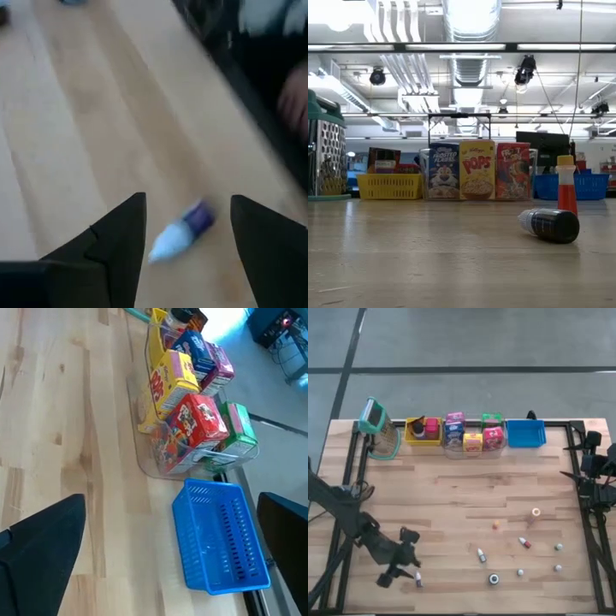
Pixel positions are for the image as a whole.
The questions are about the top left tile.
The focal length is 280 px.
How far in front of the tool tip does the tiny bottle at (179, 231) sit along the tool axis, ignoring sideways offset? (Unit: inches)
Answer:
1.8 inches
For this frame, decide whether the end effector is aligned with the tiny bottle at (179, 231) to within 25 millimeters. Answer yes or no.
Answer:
no
